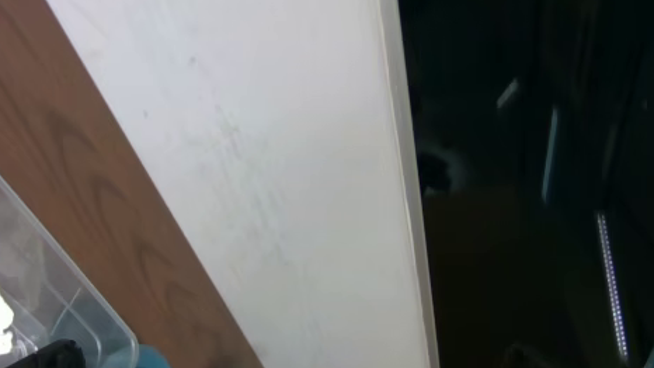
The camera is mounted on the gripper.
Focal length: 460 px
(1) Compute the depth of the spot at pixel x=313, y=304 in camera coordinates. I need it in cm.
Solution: 85 centimetres
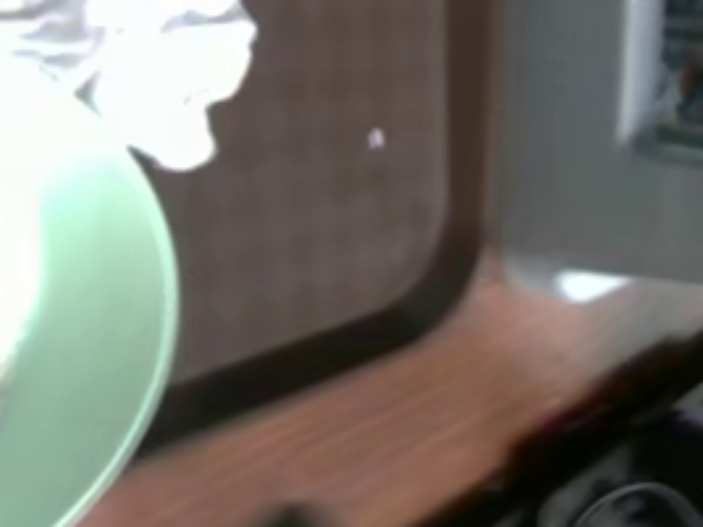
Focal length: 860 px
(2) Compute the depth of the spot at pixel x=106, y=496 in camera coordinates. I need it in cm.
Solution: 27 centimetres
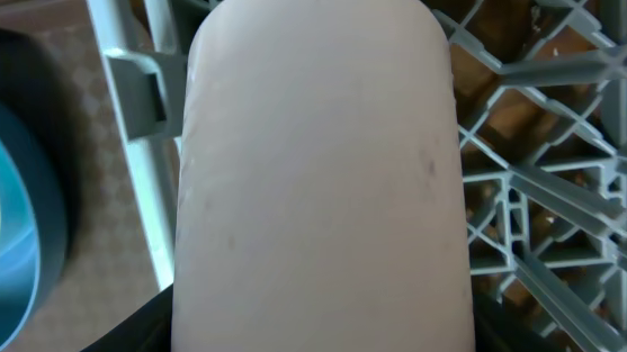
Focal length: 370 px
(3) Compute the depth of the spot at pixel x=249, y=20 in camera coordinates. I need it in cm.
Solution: 7 centimetres
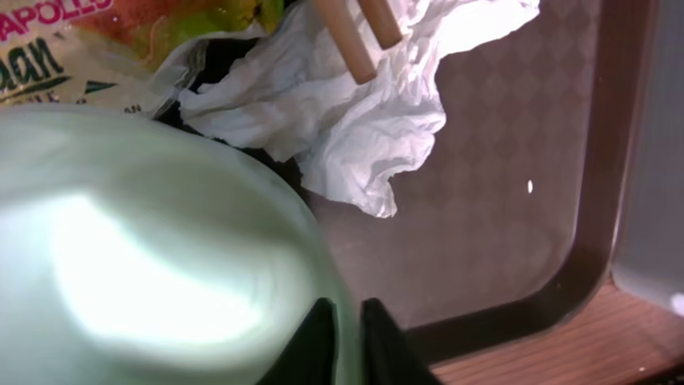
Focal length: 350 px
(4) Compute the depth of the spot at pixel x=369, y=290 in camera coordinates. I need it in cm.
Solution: 16 centimetres
